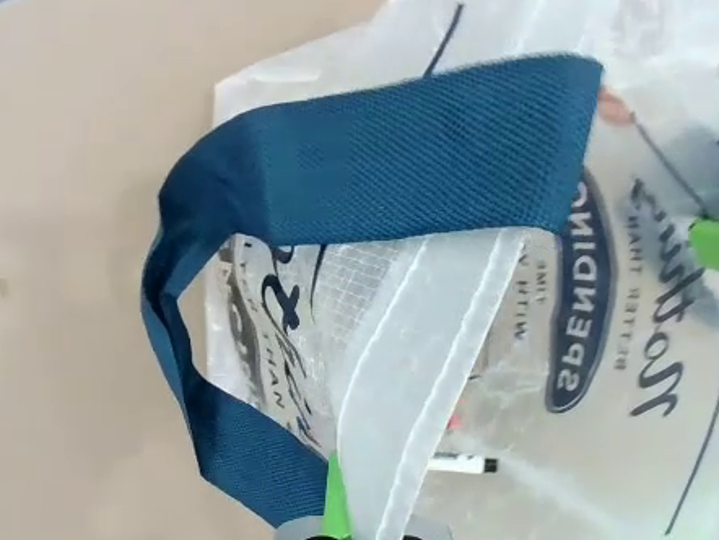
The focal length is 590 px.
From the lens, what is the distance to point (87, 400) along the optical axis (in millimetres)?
358

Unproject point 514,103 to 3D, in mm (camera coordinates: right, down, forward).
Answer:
(26, -28, 93)

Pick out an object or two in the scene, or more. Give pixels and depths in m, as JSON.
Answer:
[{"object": "navy strap", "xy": [376, 168], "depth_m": 0.109}]

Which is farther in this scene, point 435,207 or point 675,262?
point 675,262

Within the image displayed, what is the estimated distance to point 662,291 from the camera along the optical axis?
22.1cm

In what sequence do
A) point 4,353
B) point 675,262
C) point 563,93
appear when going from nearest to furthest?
point 563,93 < point 675,262 < point 4,353

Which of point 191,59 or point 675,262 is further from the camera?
point 191,59

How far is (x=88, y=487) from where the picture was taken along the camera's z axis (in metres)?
0.355

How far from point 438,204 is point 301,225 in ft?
0.103

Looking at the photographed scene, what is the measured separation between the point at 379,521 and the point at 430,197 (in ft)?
0.189

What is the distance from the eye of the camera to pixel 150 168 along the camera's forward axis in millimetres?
373

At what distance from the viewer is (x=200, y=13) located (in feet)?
1.243

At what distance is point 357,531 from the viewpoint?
9.8cm

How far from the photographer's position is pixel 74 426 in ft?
1.161

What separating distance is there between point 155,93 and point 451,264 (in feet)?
1.095

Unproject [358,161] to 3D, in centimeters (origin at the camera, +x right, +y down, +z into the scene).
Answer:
(0.0, -2.1, 11.0)

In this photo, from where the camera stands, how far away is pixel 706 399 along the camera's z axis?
7.71 inches

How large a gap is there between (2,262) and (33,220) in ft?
0.116
